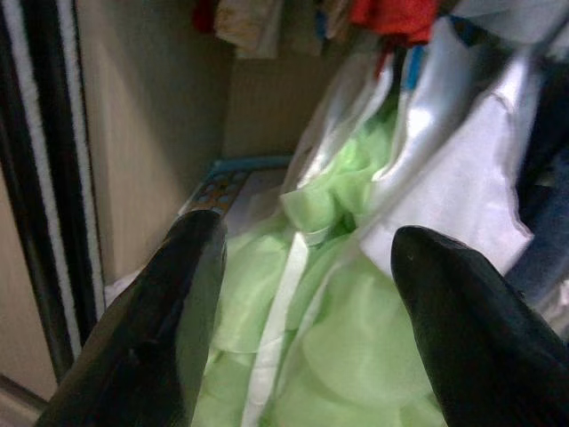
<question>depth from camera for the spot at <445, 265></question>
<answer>3.0 in.</answer>
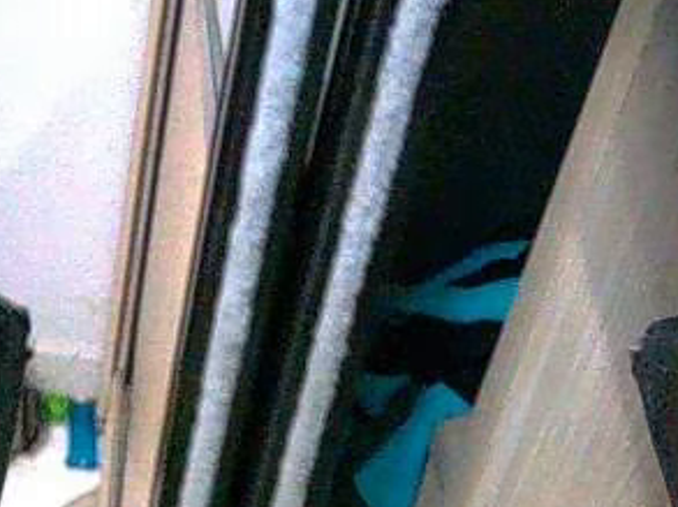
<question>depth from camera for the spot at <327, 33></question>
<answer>10.5 in.</answer>
